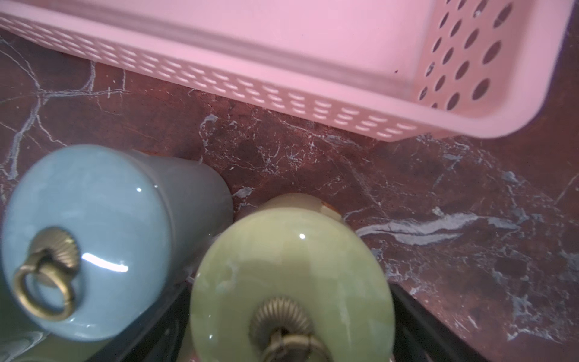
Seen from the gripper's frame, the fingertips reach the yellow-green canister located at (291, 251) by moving 0.2 cm right, 3.5 cm up and 1.0 cm back.
